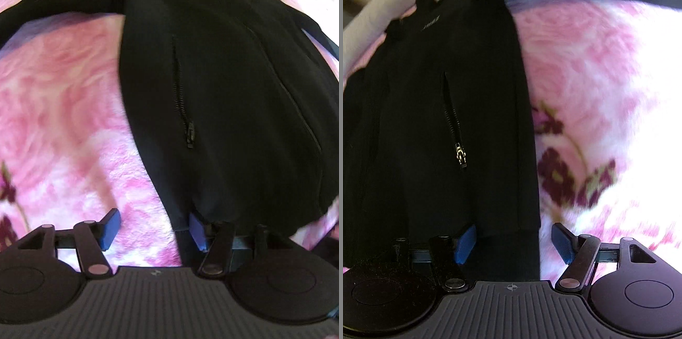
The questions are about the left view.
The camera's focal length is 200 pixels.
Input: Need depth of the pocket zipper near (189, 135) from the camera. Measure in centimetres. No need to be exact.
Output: The depth is 17 cm.
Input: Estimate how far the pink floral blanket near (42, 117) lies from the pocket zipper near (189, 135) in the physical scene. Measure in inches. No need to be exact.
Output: Roughly 5 in.
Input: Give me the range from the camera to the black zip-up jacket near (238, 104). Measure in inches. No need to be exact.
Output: It's about 7 in away.
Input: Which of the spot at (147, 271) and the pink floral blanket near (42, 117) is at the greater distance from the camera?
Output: the pink floral blanket near (42, 117)
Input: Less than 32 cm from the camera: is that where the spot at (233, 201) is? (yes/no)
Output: Yes
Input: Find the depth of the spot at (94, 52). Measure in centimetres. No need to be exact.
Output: The spot at (94, 52) sits about 17 cm away.
